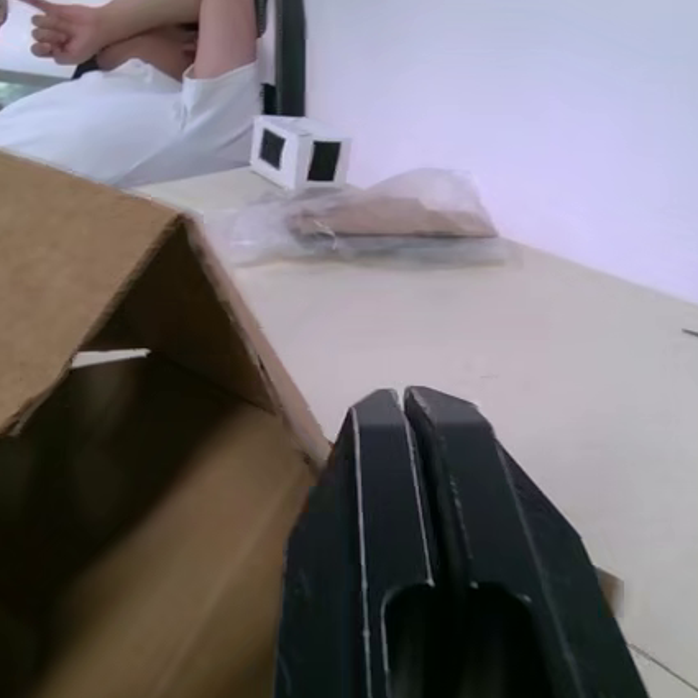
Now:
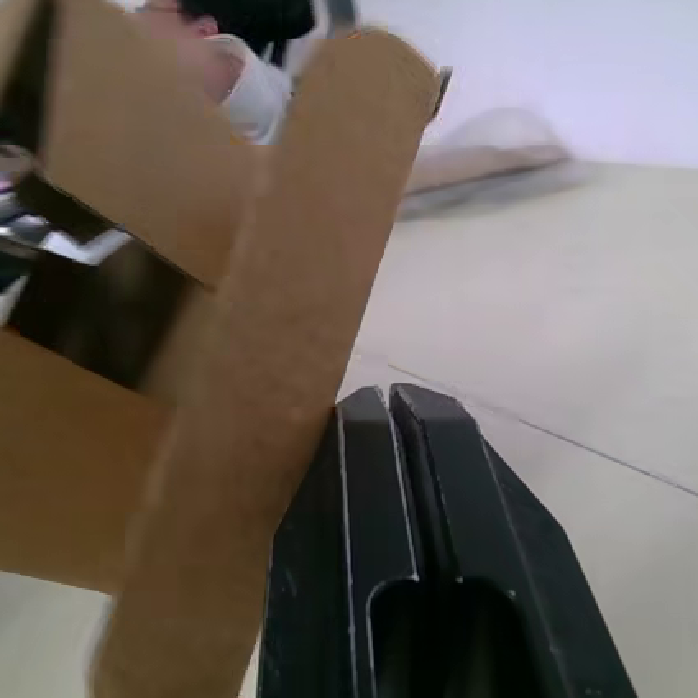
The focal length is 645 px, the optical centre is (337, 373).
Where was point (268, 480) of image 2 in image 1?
moved
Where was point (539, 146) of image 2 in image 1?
[467, 215]
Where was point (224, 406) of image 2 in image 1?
moved
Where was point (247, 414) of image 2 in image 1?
moved
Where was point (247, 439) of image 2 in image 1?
moved
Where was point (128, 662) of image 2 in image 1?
on the gripper
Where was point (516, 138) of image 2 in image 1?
[448, 204]
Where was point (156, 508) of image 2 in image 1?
on the gripper
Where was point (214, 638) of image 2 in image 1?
on the gripper
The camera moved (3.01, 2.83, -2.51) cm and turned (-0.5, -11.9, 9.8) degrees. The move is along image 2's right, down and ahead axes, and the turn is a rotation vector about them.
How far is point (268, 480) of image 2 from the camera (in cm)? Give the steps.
In image 1: it moved, so can't triangulate
Depth by eye ≈ 8.0 cm
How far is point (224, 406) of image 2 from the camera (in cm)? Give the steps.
In image 1: it moved, so can't triangulate
Depth by eye ≈ 7.6 cm
